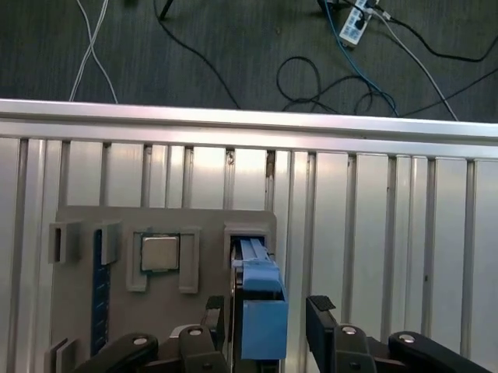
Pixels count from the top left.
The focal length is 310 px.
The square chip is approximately 32 millimetres in width.
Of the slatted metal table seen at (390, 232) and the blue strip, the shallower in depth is the blue strip.
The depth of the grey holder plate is 286 millimetres.
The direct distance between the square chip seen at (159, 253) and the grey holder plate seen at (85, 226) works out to 75 millimetres.
